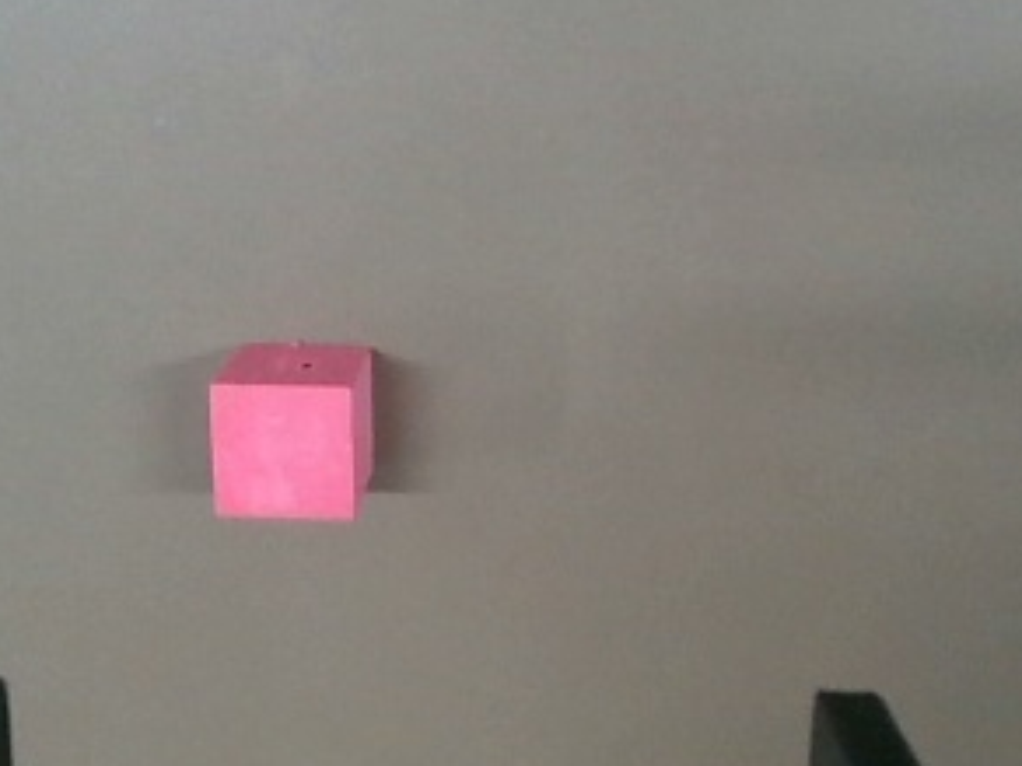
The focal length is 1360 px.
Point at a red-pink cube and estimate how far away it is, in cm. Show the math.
Pixel: (288, 407)
Opposite edges: (292, 344), (292, 519)
Span in pixels = 519 − 344 = 175 px
Physical span ≈ 7.6 cm
Depth = focal length × physical span / span in pixels = 1360 × 7.6 / 175 = 59.1 cm
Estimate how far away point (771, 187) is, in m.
0.593
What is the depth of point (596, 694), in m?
0.644
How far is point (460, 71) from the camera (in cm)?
59.0
